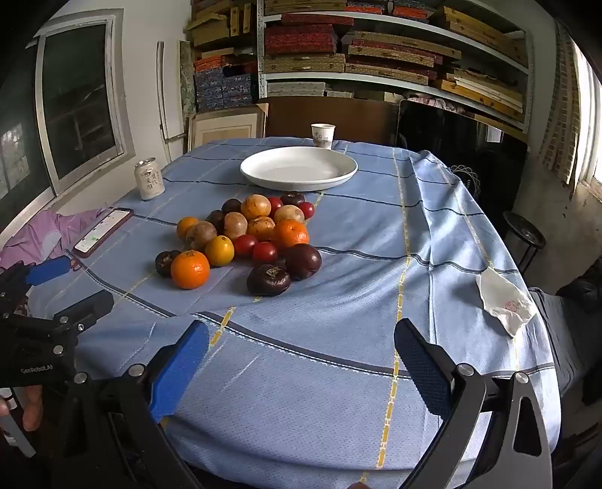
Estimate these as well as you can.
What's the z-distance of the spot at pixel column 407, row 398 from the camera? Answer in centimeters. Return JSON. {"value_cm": 15.0}
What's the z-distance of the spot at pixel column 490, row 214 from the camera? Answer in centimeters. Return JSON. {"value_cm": 119.1}
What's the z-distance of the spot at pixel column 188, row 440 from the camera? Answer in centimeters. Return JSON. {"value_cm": 11.8}
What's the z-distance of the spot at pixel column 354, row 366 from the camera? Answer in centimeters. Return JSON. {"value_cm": 17.7}
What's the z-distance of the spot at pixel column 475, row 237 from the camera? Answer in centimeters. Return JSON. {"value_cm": 32.0}
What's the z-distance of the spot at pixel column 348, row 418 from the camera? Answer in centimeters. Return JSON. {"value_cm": 13.9}
